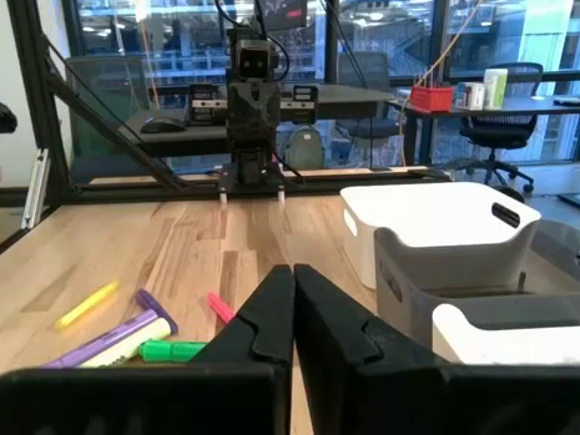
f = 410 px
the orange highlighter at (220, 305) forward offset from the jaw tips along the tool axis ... 0.268 m
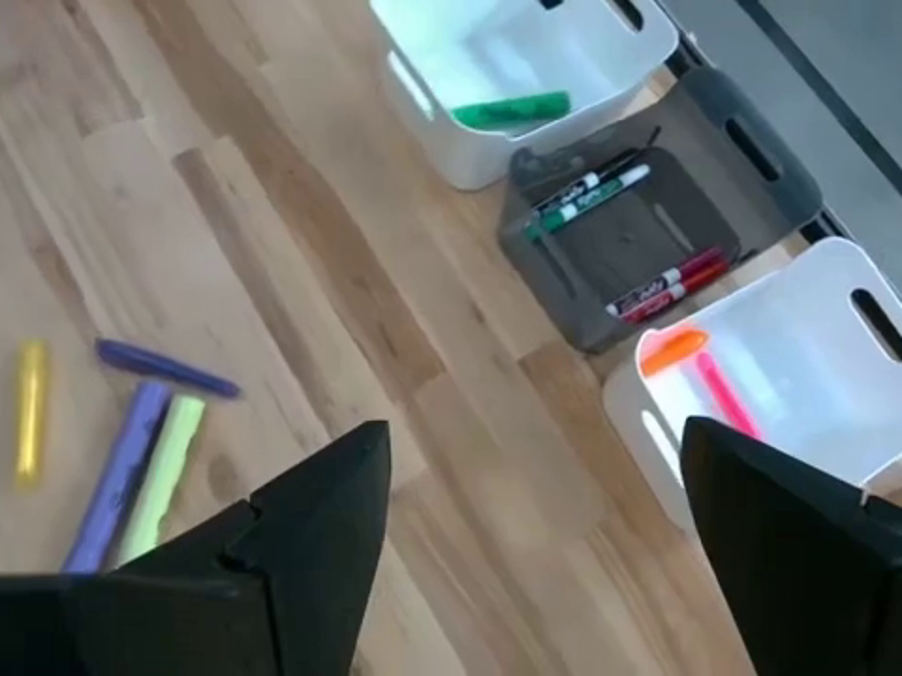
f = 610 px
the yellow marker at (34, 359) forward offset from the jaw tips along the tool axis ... 0.234 m
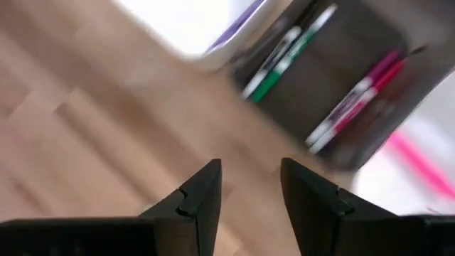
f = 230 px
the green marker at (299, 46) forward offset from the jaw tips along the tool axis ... 0.176 m
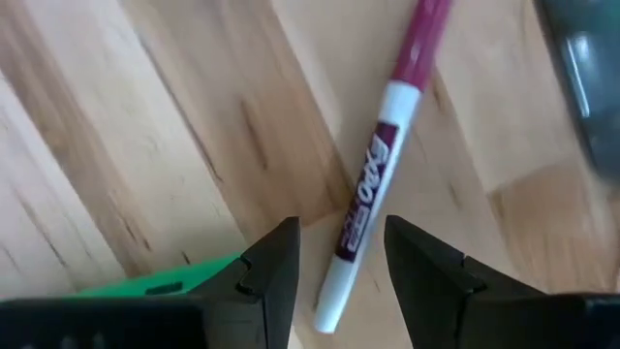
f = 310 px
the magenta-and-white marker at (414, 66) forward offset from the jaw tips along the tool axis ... 0.014 m
